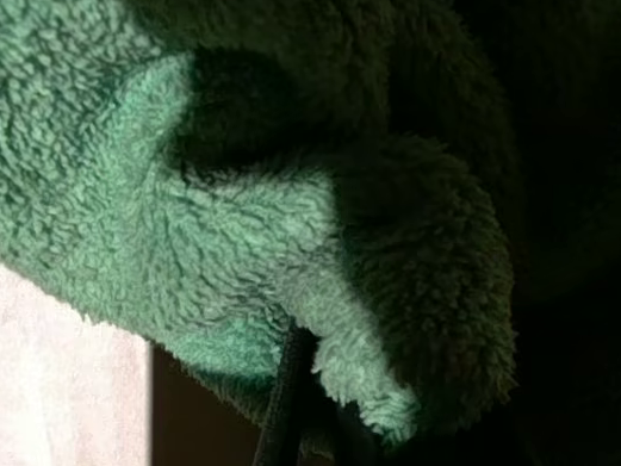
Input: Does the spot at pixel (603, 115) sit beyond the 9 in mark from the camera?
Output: no
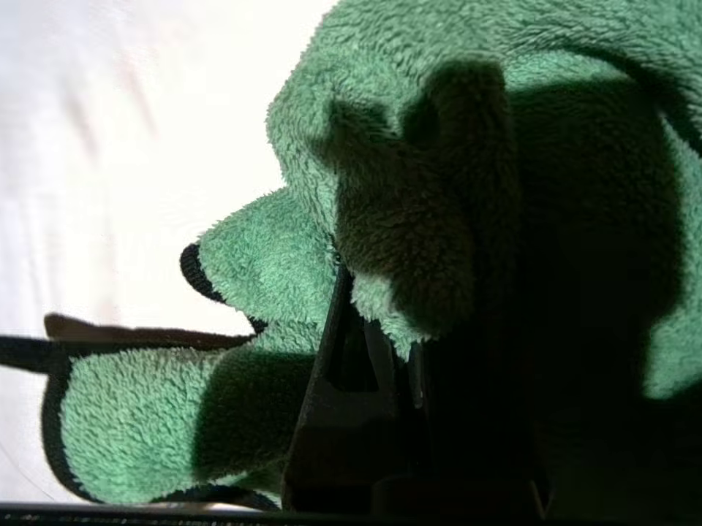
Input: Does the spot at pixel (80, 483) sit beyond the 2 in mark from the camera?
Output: yes
